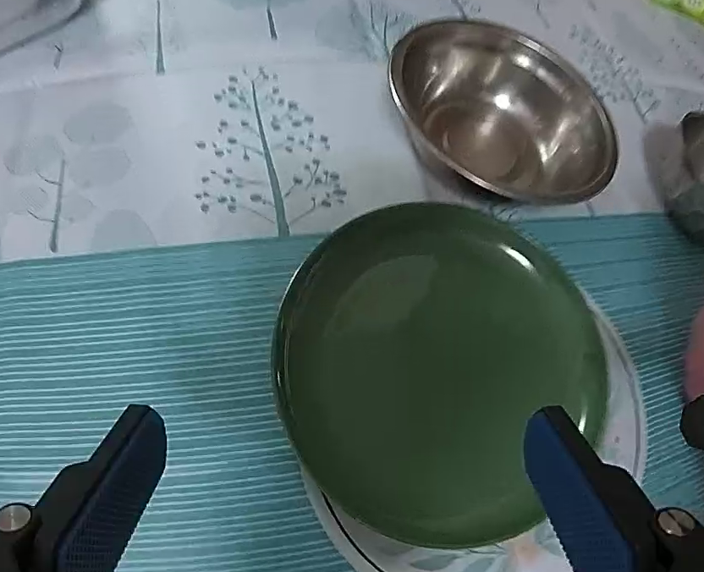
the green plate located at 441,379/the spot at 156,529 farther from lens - the green plate located at 441,379
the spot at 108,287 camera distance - 24.5 cm
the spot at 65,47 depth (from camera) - 30.5 cm
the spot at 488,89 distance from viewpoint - 33.1 cm
